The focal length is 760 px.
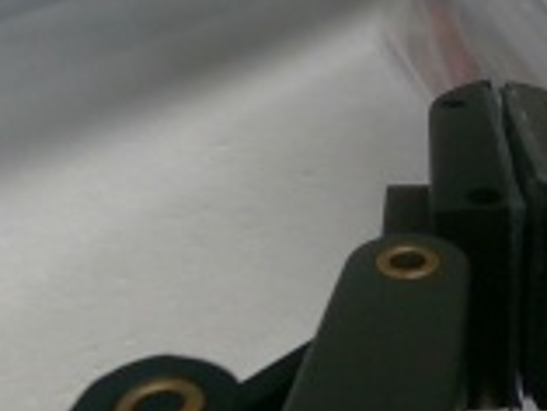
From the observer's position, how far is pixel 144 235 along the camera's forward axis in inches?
6.02

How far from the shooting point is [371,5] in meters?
0.178

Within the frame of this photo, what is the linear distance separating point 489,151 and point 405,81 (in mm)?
78

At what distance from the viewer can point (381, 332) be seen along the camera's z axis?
67 mm

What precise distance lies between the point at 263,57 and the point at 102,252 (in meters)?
0.054

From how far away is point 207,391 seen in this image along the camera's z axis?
66 mm

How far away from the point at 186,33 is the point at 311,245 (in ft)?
0.192

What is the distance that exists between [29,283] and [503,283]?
0.096 meters

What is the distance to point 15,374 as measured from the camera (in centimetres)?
14.2

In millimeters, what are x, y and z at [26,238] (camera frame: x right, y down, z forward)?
(-44, 6, 154)

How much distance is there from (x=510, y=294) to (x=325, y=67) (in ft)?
0.321

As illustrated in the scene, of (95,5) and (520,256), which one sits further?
(95,5)

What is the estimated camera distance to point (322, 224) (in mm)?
152

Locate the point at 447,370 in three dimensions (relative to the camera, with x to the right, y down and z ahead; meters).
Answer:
(0.014, 0.014, 0.062)

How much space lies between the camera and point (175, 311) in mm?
146

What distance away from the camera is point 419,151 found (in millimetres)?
160

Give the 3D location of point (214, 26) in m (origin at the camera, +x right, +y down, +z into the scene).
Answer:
(-0.012, -0.041, 0.176)

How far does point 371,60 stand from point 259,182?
0.040 meters

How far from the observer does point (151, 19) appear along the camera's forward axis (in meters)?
0.177
